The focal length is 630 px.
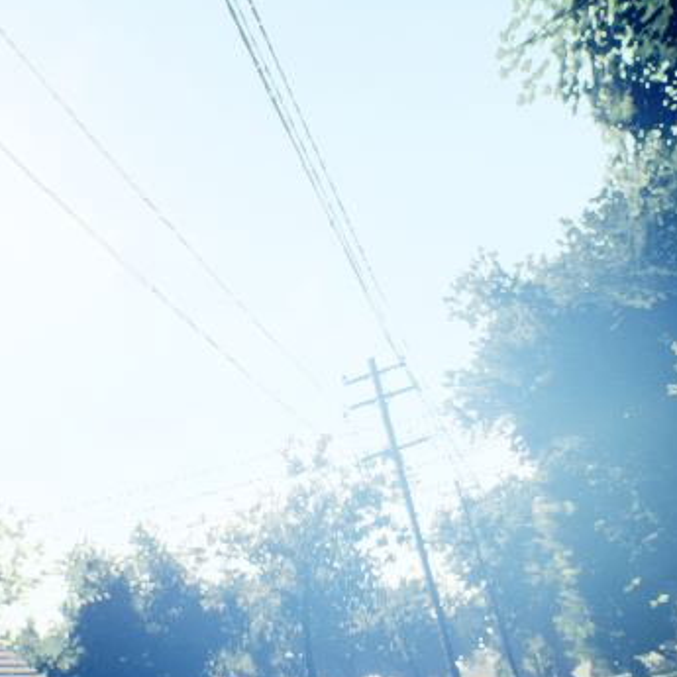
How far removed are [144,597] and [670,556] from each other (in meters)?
54.1

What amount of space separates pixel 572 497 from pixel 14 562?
4913 cm

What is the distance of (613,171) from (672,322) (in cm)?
2291

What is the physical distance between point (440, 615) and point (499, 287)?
37180 millimetres

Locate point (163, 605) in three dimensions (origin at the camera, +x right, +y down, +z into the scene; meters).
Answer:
(-17.72, 27.51, 62.03)

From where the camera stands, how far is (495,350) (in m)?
48.5

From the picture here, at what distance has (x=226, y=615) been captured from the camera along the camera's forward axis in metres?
69.1

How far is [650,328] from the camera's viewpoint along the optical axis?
43960 millimetres

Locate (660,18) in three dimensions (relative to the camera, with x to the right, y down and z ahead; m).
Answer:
(11.90, -11.60, 24.10)

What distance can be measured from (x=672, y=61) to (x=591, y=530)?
47.0 meters

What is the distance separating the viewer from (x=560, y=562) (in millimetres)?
57789

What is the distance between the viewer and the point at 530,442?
1711 inches

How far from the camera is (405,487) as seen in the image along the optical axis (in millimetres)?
17205

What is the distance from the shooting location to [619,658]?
51063 millimetres

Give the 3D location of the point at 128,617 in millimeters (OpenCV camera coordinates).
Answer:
(-19983, 26914, 58085)

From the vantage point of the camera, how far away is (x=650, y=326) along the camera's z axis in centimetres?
4335

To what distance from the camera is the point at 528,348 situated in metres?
47.3
